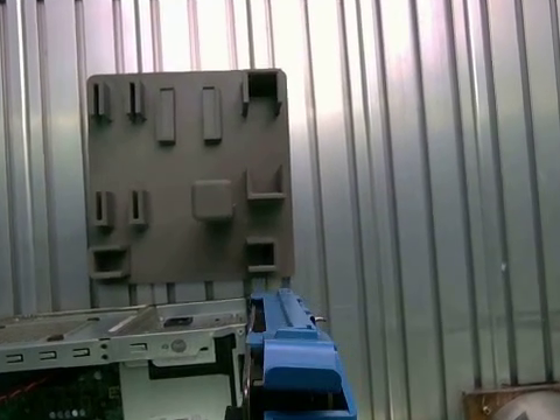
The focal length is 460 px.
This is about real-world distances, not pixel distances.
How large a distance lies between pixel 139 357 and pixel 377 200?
299 mm

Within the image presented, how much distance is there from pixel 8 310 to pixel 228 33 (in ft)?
1.207

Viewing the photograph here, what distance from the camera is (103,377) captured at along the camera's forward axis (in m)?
0.438

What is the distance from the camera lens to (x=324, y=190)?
1.613 feet

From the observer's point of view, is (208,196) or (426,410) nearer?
(208,196)

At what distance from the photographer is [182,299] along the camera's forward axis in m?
0.466

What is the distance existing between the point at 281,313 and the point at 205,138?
13.26 inches

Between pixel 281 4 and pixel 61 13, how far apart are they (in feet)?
0.764

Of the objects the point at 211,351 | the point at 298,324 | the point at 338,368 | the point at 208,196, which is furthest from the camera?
the point at 208,196

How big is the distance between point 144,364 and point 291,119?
0.293m

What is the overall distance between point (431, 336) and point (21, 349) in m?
0.389

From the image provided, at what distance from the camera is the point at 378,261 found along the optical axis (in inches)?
19.34

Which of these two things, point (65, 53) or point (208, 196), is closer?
point (208, 196)

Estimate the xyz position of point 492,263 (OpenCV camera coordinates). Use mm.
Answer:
(229, 57, 502)

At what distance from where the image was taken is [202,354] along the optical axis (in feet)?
0.989

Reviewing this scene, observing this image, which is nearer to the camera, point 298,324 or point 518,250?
point 298,324

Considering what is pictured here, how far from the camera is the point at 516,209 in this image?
1.667 ft

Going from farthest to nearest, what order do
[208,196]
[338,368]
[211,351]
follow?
[208,196] → [211,351] → [338,368]

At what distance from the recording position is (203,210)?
1.101 ft

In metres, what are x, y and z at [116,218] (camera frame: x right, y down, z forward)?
(-0.165, 0.009, 0.458)

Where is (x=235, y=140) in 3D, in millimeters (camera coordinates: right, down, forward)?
(-46, -71, 477)

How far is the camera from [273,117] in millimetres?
483

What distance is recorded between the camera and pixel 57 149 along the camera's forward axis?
1.545 ft
